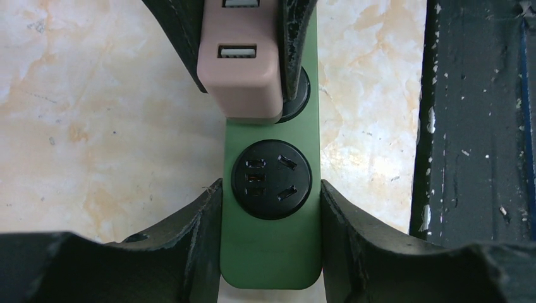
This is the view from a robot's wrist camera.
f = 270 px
In the wrist camera's frame, what's the left/right, up/down and forward/back translation from the green power strip at (270, 258) to the plug at (239, 75)? Answer in centimetres.
1 cm left; 7 cm up; 3 cm back
Is the socket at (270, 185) thinner than 7 cm in width? (yes/no)
yes
On screen, must the green power strip move down or up to reach the socket?
up
